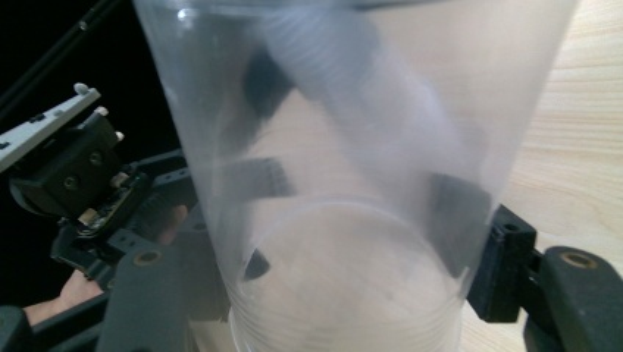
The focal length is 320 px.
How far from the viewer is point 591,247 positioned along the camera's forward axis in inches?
6.62

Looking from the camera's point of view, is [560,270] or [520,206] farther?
[520,206]

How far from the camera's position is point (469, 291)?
8.3 cm

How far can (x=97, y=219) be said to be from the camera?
0.180 m

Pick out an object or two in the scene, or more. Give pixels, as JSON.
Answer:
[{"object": "cup", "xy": [353, 160]}]

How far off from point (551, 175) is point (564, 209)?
0.026m

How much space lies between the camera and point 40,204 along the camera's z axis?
0.169 meters

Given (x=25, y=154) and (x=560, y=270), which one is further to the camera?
(x=25, y=154)

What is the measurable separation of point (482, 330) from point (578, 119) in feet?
0.510

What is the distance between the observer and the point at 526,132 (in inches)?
9.18

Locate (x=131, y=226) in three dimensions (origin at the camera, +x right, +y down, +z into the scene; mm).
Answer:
(-104, 30, 184)

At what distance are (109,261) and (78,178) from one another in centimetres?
5.1

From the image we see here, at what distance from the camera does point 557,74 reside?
0.807 ft

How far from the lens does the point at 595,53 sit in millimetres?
236

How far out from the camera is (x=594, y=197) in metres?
0.181

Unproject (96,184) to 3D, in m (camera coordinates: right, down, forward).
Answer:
(-0.127, 0.005, 0.187)

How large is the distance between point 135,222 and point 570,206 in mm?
255

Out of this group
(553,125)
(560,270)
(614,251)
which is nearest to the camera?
(560,270)
